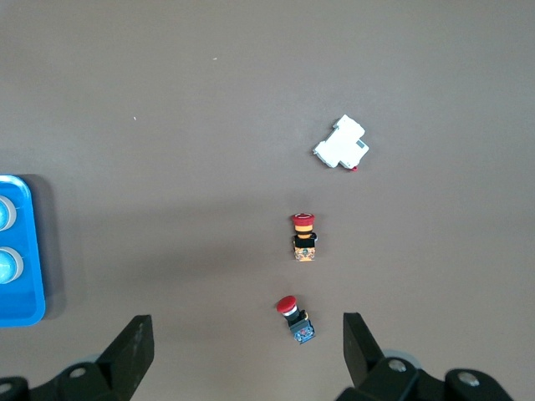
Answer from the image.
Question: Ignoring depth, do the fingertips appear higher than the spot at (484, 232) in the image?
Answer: no

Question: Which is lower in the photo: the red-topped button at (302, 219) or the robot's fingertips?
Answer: the robot's fingertips

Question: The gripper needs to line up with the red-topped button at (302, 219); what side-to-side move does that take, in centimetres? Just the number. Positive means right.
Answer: +6.8

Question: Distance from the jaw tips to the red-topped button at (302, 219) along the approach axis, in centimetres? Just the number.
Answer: 37.1

